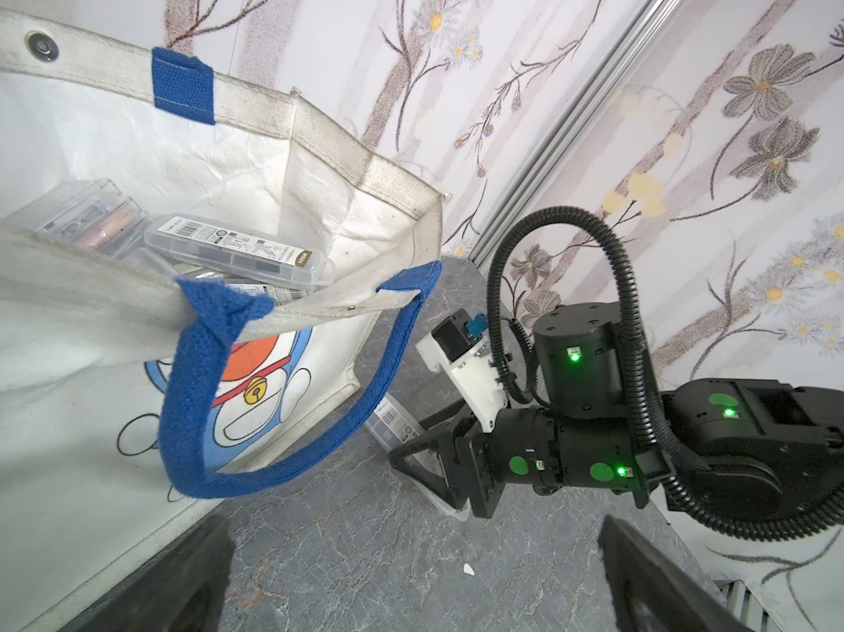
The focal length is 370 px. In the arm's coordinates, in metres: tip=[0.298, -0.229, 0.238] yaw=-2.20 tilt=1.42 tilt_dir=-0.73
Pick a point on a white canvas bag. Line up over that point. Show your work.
White canvas bag: pixel (22, 369)
Going straight down, the gripper lands: below the image
Gap right in the image ≈ -0.115 m
Gap up in the image ≈ 0.041 m
Image right, in the arm's axes = (cos(yaw), sin(yaw)) = (cos(-2.20), sin(-2.20)) = (-0.589, -0.808)
Image up, in the arm's axes = (-sin(yaw), cos(yaw)) = (0.808, -0.589)
Move = gap right × image right + gap up × image up = -0.115 × (-0.589, -0.808) + 0.041 × (0.808, -0.589) = (0.101, 0.069) m
Target = tip + move = (0.298, -0.229) + (0.101, 0.069) = (0.399, -0.160) m
Distance to move = √(0.101² + 0.069²) = 0.122 m
Lined up to begin with (within 0.02 m)? 0.122 ≥ 0.02, so no
